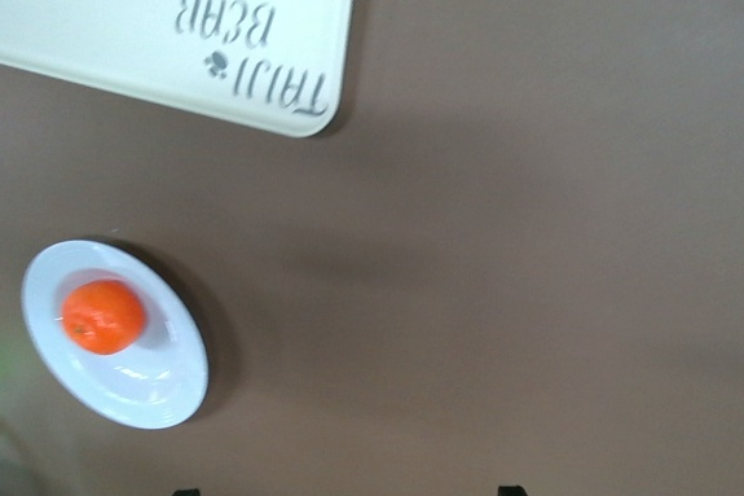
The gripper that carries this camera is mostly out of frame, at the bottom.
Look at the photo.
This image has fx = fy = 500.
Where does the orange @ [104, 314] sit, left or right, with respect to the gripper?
left
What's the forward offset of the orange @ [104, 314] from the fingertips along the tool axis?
roughly 0.325 metres
